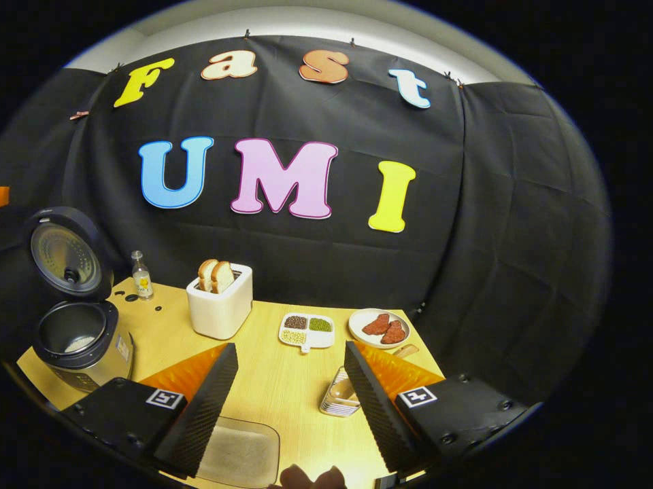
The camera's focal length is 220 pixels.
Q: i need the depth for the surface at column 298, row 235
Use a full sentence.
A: The camera depth at the surface at column 298, row 235 is 79.6 cm.
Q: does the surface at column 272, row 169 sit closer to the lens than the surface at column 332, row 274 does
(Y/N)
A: Y
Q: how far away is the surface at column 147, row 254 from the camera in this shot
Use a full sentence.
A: From the look of it, the surface at column 147, row 254 is 67.1 cm from the camera.
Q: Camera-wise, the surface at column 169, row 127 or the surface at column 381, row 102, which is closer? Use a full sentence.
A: In the depth comparison of the surface at column 169, row 127 and the surface at column 381, row 102, the closer one is the surface at column 169, row 127.
